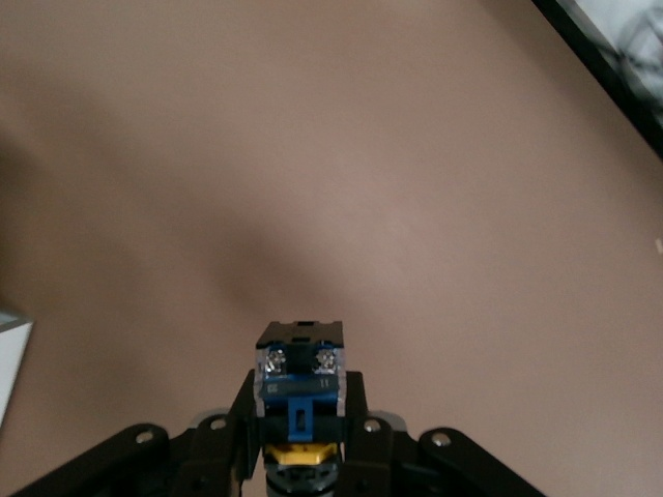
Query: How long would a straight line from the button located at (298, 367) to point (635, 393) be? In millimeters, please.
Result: About 472 millimeters.
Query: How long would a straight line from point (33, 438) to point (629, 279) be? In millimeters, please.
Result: About 658 millimeters.
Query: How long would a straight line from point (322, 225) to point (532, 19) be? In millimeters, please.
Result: About 296 millimeters.
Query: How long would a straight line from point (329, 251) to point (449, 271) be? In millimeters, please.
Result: About 126 millimeters.
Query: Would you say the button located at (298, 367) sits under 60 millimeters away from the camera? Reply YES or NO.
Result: NO.
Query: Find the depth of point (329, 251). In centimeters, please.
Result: About 41.5 centimeters.
